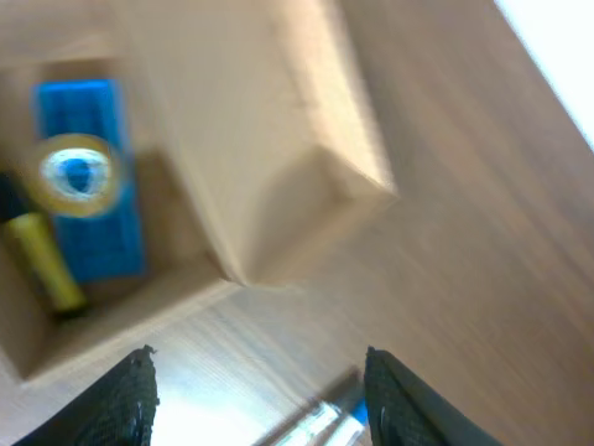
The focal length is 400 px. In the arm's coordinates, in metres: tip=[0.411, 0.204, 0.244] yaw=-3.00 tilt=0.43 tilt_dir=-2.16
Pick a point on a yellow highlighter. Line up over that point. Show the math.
Yellow highlighter: at (25, 227)
Going straight down, the gripper lands at: (176, 230)
Gap right in the picture ~ -0.108 m
Gap up in the picture ~ 0.008 m
Picture right, in the arm's axes = (cos(yaw), sin(yaw)) = (cos(-3.00), sin(-3.00)) = (-0.990, -0.141)
Picture up, in the arm's axes = (-sin(yaw), cos(yaw)) = (0.141, -0.990)
Move = gap right * picture right + gap up * picture up = -0.108 * (-0.990, -0.141) + 0.008 * (0.141, -0.990) = (0.108, 0.007) m
New position = tip + move = (0.411, 0.204) + (0.108, 0.007) = (0.519, 0.211) m
Length of the move = sqrt(0.108**2 + 0.007**2) = 0.108 m
Lined up before moving (within 0.02 m)? 0.108 >= 0.02, so no
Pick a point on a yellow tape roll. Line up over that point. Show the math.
Yellow tape roll: at (72, 175)
Going straight down, the gripper lands at: (176, 230)
Gap right in the picture ~ -0.071 m
Gap up in the picture ~ 0.045 m
Picture right, in the arm's axes = (cos(yaw), sin(yaw)) = (cos(-3.00), sin(-3.00)) = (-0.990, -0.141)
Picture up, in the arm's axes = (-sin(yaw), cos(yaw)) = (0.141, -0.990)
Move = gap right * picture right + gap up * picture up = -0.071 * (-0.990, -0.141) + 0.045 * (0.141, -0.990) = (0.077, -0.035) m
New position = tip + move = (0.411, 0.204) + (0.077, -0.035) = (0.488, 0.169) m
Length of the move = sqrt(0.077**2 + (-0.035)**2) = 0.085 m
Lined up before moving (within 0.02 m)? 0.085 >= 0.02, so no
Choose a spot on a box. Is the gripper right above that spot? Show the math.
Box: at (264, 177)
Going straight down, the gripper lands at: (176, 230)
Gap right in the picture ~ 0.055 m
Gap up in the picture ~ 0.044 m
Picture right, in the arm's axes = (cos(yaw), sin(yaw)) = (cos(-3.00), sin(-3.00)) = (-0.990, -0.141)
Picture up, in the arm's axes = (-sin(yaw), cos(yaw)) = (0.141, -0.990)
Move = gap right * picture right + gap up * picture up = 0.055 * (-0.990, -0.141) + 0.044 * (0.141, -0.990) = (-0.048, -0.051) m
New position = tip + move = (0.411, 0.204) + (-0.048, -0.051) = (0.363, 0.153) m
Length of the move = sqrt((-0.048)**2 + (-0.051)**2) = 0.070 m
Lined up (within 0.02 m)? 0.070 >= 0.02, so no
